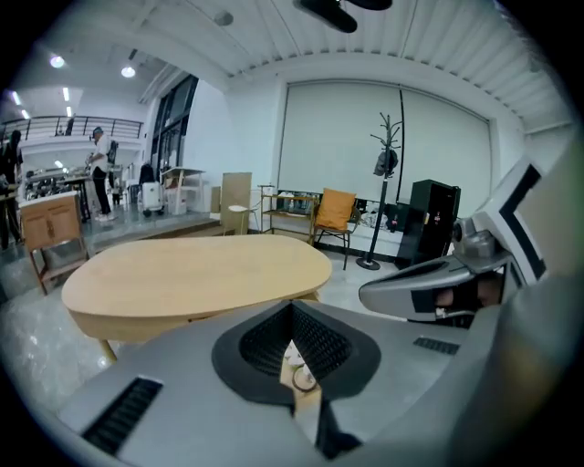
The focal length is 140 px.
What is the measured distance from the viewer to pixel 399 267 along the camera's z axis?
143.2 cm

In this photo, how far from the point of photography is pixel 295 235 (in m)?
1.914

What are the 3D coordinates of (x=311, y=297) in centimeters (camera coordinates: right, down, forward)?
(6.2, 19.7, 39.8)

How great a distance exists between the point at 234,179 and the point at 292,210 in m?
1.075

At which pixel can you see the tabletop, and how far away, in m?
(202,270), 0.382 m

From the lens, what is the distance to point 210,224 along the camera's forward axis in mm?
2054

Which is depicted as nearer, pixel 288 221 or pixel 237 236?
pixel 237 236

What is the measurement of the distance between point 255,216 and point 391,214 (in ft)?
6.577

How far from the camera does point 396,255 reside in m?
1.555

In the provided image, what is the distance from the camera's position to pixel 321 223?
1.529 metres

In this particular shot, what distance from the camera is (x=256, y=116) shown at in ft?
5.739

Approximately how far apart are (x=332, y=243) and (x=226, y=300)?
1714 mm

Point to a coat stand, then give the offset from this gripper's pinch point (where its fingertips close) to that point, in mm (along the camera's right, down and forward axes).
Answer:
[388,173], offset (1025, -693, 1121)

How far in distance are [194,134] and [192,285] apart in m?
3.520

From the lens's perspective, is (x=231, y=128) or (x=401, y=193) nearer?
(x=401, y=193)

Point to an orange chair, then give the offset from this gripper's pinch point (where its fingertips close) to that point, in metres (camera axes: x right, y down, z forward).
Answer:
[336, 210], offset (0.505, -0.321, 1.414)

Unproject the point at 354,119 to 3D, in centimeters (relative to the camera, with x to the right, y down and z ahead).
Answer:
(87.3, -158.8, 148.8)

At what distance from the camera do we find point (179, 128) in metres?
2.781

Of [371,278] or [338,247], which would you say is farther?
[338,247]

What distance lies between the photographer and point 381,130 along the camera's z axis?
140.4 cm
